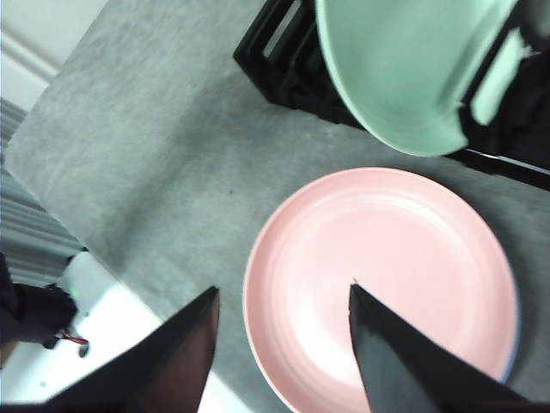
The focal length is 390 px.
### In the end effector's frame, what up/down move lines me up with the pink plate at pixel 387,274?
down by 0.095 meters

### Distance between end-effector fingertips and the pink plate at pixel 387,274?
0.212 meters

